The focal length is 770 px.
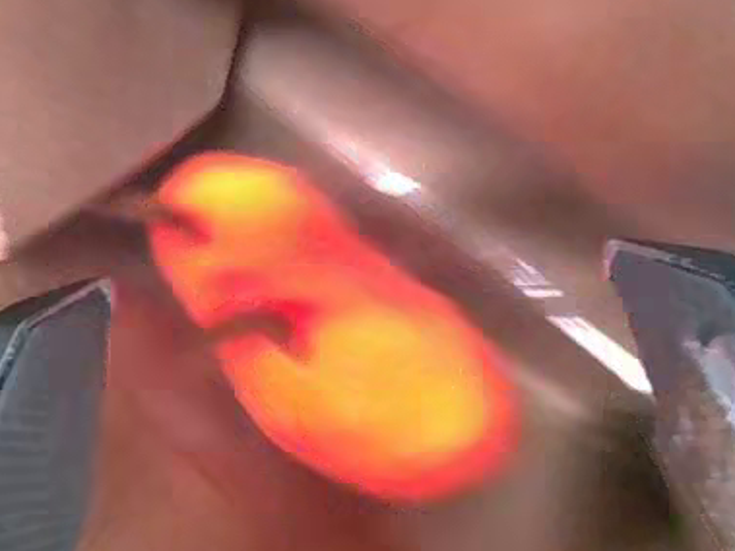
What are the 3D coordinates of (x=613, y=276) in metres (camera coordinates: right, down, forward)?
(0.033, 0.000, 0.108)

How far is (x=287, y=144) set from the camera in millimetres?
211

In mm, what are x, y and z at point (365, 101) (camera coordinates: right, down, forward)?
(-1, -48, 211)

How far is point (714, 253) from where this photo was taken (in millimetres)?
91

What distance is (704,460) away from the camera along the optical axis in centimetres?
8.5

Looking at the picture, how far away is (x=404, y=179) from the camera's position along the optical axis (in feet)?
0.710

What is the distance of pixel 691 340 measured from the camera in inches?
3.42

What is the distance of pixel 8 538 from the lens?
0.067 m

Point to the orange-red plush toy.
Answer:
[336, 334]

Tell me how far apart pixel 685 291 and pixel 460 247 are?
12.3cm

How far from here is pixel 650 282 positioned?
9.8 cm

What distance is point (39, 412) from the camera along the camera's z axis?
75mm
